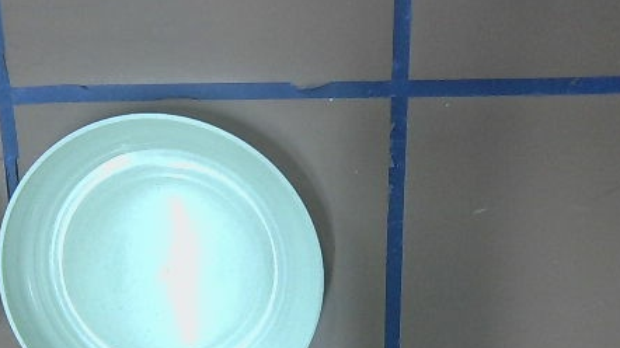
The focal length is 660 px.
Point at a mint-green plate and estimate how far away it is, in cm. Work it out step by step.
Location: (162, 260)
Opposite edges: (5, 218), (316, 322)
Span in pixels = √((316 - 5)² + (322 - 218)²) = 328 px
Real span ≈ 19.8 cm
Distance from the camera = focal length × real span / span in pixels = 660 × 19.8 / 328 = 39.8 cm
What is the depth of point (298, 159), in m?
0.400
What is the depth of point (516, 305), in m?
0.417
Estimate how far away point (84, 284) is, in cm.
42.1
